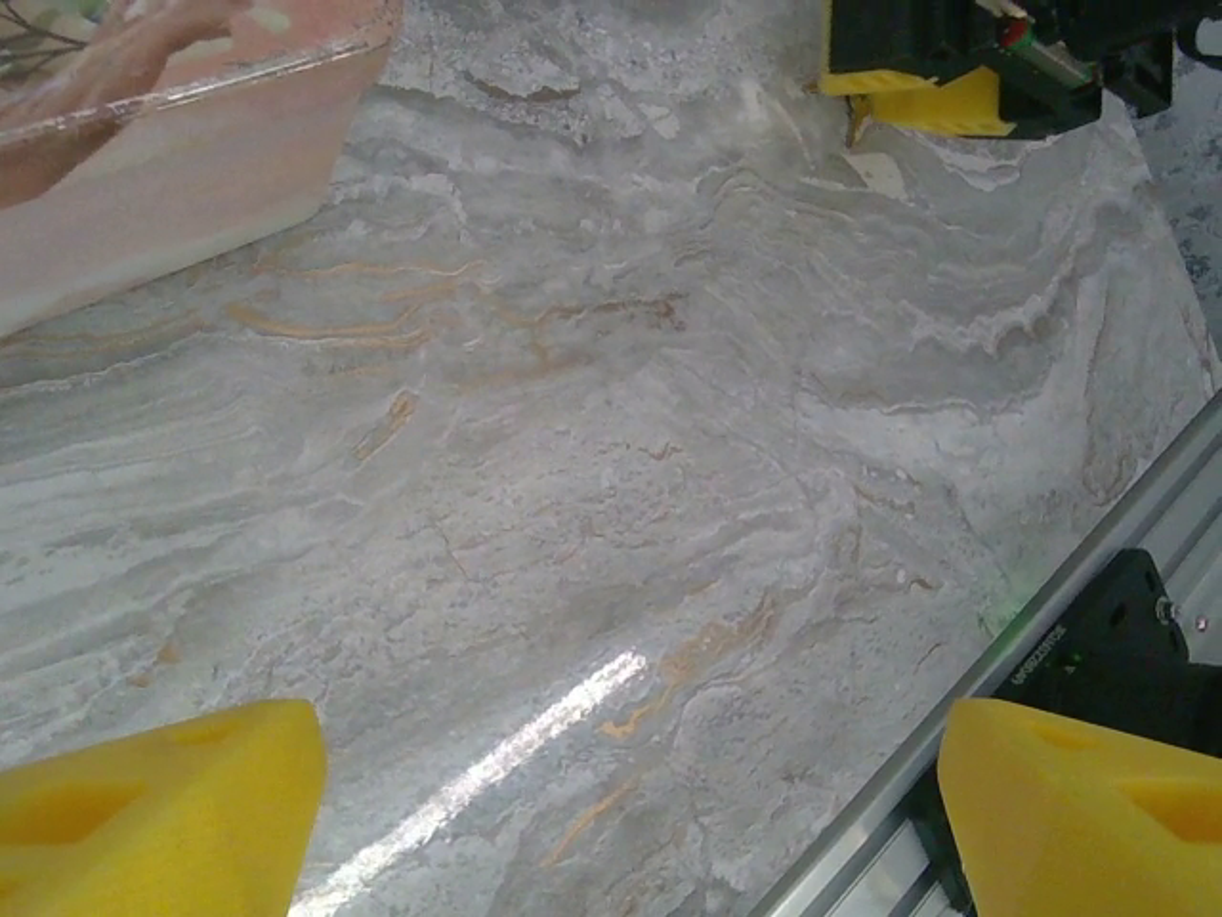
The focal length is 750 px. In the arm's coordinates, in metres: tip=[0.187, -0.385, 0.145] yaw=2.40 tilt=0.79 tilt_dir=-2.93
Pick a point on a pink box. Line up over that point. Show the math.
Pink box: pixel (172, 128)
Spot straight below the gripper: (394, 660)
Error right in the picture ~ -0.058 m
Error up in the picture ~ 0.093 m
Picture right, in the arm's axes = (cos(yaw), sin(yaw)) = (cos(2.40), sin(2.40)) = (-0.737, 0.675)
Picture up, in the arm's axes = (-sin(yaw), cos(yaw)) = (-0.675, -0.737)
Move = error right * picture right + error up * picture up = -0.058 * (-0.737, 0.675) + 0.093 * (-0.675, -0.737) = (-0.020, -0.108) m
Goal = tip + move = (0.187, -0.385) + (-0.020, -0.108) = (0.167, -0.493) m
Length of the move = sqrt((-0.020)**2 + (-0.108)**2) = 0.110 m
Lined up before the move (within 0.02 m)? 0.110 >= 0.02, so no
